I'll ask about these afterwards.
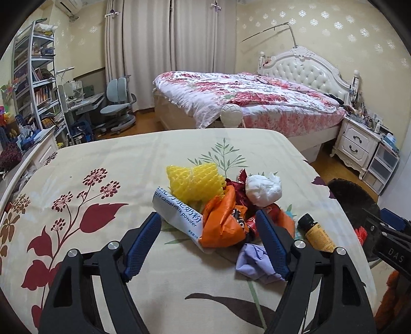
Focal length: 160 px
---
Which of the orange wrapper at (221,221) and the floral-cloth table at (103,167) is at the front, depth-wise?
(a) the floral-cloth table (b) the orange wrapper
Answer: b
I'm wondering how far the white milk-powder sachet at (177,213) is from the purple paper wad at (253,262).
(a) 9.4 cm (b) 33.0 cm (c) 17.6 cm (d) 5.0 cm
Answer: a
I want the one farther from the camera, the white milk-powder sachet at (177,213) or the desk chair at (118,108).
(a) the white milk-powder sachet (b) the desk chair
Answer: b
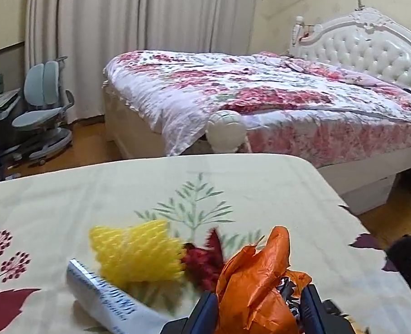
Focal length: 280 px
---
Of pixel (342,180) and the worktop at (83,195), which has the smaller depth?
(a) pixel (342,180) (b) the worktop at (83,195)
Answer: b
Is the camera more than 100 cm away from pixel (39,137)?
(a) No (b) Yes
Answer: b
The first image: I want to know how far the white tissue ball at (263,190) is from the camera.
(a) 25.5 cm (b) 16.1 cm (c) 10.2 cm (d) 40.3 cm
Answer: b
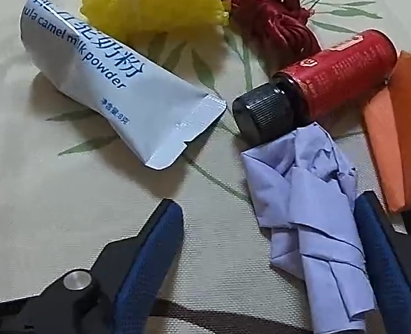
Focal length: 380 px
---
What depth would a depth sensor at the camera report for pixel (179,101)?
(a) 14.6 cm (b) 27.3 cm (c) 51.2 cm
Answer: a
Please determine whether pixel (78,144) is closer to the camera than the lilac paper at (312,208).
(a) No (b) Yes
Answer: a
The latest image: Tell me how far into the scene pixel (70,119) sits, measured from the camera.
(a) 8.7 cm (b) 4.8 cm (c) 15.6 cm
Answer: c
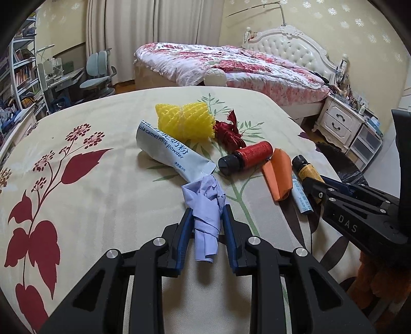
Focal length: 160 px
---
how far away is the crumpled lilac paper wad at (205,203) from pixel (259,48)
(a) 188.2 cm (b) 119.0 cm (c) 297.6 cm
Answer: c
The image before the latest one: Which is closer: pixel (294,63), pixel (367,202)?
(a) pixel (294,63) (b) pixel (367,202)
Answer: b
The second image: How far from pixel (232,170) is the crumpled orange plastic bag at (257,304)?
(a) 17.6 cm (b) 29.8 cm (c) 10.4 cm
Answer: b
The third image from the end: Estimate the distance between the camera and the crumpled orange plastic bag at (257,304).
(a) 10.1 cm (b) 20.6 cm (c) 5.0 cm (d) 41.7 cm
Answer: a
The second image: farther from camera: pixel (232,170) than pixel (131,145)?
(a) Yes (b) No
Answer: b
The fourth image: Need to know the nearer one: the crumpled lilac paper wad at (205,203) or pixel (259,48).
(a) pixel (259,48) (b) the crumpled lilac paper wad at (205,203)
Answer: b
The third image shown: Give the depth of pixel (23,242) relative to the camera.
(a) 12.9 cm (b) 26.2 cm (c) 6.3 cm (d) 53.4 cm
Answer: a
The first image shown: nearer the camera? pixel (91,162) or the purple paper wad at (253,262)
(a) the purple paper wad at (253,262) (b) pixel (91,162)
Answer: a
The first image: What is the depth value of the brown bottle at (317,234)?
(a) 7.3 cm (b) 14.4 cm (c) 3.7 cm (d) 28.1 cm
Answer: b
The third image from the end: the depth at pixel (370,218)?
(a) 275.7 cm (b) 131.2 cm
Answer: b
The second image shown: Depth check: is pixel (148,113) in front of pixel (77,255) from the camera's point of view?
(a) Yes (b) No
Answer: b
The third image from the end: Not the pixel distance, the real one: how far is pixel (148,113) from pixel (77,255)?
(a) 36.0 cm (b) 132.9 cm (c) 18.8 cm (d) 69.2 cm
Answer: d
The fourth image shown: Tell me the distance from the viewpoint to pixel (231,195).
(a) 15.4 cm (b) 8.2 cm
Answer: a
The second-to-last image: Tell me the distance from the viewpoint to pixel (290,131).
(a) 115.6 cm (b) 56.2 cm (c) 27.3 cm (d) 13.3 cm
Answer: d
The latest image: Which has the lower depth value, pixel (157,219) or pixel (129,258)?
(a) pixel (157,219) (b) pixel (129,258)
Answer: b
